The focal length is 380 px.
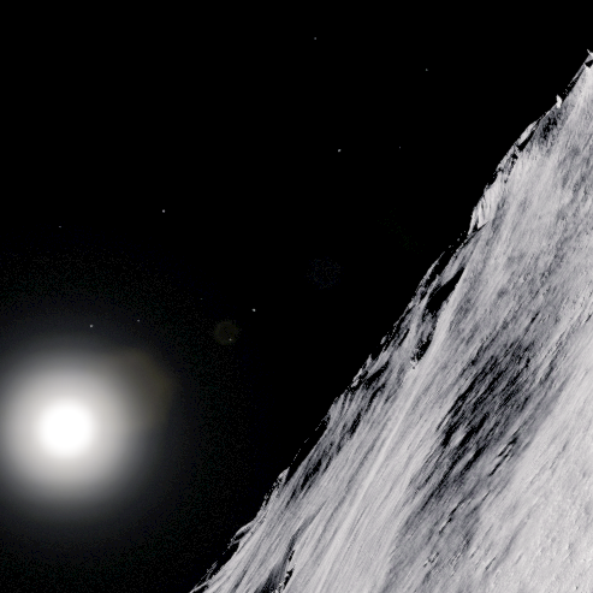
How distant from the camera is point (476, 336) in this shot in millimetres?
49261

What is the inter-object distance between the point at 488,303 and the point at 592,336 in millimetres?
44613

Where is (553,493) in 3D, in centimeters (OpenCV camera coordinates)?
(604, 469, 944)

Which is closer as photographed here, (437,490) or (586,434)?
(586,434)

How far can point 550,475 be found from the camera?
10.6 m

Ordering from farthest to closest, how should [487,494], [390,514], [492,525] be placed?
[390,514]
[487,494]
[492,525]

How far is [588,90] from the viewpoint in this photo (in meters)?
75.3

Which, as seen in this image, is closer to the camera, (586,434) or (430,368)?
(586,434)

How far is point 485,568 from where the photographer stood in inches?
387

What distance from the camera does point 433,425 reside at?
3235cm

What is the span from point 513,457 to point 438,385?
34558 mm

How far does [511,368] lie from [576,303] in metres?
5.37

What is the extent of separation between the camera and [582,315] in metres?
21.6

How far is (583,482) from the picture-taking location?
8.39 metres

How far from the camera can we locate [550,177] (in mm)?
73500

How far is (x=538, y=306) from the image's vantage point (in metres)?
32.8

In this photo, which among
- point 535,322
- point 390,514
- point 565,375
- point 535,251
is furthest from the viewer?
point 535,251

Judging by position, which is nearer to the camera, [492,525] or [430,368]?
[492,525]

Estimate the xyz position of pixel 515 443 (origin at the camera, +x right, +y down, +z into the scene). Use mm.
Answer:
(8552, 5826, 15681)

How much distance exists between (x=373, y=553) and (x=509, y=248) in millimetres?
68939

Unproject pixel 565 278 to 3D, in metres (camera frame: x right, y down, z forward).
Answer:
(20.46, -1.27, 31.14)

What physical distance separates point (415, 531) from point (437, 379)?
3727 centimetres

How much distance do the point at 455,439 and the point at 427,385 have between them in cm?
3623
